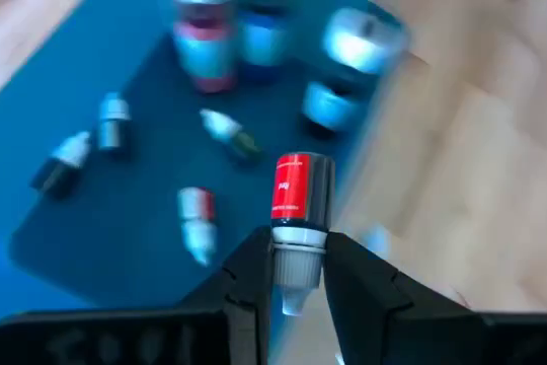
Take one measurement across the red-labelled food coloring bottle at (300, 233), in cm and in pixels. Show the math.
Real span ≈ 1.6 cm
Endpoints: (272, 231), (327, 236)
Apparent span = √((327 - 272)² + (236 - 231)²) = 55 px
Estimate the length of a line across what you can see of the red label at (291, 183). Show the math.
Real span ≈ 1.9 cm
Endpoints: (288, 217), (294, 154)
Apparent span = √((294 - 288)² + (217 - 154)²) = 63 px
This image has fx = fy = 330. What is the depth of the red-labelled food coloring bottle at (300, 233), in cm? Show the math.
Depth = focal length · real span / apparent span = 330 · 1.6 / 55 = 9.6 cm
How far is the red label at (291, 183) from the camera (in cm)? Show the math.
Depth = focal length · real span / apparent span = 330 · 1.9 / 63 = 10.0 cm
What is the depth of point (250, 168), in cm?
25.7
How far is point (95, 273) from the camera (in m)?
0.22
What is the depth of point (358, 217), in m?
0.25
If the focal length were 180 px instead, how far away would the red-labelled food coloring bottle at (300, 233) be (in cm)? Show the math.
Depth = focal length · real span / apparent span = 180 · 1.6 / 55 = 5.2 cm
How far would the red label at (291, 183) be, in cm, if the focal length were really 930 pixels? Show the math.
Depth = focal length · real span / apparent span = 930 · 1.9 / 63 = 28.0 cm
